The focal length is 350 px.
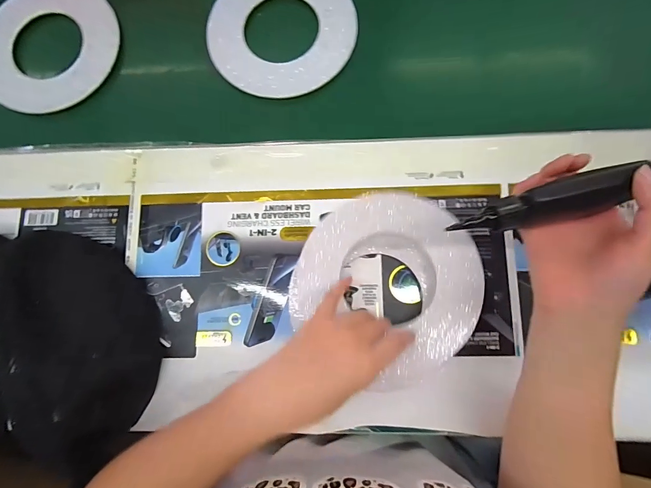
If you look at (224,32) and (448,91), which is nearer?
(224,32)

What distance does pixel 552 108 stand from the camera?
91.6cm

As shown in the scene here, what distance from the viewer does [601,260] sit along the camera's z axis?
0.26 metres

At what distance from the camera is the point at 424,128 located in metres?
1.10

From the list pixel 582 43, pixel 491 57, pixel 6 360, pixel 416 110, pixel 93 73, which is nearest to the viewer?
pixel 6 360

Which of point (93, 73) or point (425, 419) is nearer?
point (425, 419)

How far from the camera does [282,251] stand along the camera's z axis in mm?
420

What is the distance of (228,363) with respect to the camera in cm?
40.7

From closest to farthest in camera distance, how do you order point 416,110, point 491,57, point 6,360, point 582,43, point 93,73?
1. point 6,360
2. point 93,73
3. point 582,43
4. point 491,57
5. point 416,110

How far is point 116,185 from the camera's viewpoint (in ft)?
1.46

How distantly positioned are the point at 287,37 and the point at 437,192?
11.20 inches

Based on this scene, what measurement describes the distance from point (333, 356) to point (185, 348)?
0.21m

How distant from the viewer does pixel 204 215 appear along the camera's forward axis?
43.6cm

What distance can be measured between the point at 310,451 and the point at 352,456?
0.04 m

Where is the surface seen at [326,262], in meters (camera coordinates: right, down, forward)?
(0.001, 0.020, 0.398)

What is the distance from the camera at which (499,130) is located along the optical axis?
1014 mm

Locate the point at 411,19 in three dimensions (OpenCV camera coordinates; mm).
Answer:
(235, -616, 968)

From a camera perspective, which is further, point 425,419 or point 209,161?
point 209,161

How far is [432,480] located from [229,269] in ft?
0.97

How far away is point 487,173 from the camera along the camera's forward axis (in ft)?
1.37

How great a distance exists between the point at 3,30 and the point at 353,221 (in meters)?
0.52

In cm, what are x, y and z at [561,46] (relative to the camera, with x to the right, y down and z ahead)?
(57.1, -47.8, 85.4)

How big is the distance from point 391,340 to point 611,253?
0.592ft
